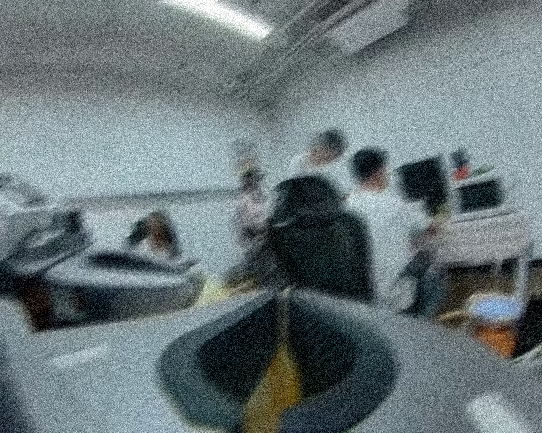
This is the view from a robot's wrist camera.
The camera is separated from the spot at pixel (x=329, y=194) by 0.61 m.
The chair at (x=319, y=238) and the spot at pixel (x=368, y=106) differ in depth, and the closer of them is the chair at (x=319, y=238).
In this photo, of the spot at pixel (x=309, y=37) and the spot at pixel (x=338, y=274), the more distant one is the spot at pixel (x=309, y=37).
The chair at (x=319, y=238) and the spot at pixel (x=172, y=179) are 2.34 m apart.
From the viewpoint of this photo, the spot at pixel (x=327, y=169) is 2.75 m away.
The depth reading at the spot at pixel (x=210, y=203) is 2.74 m.
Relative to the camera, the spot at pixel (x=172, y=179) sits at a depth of 2.40 m.
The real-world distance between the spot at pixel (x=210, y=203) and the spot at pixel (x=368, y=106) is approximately 2.53 m.
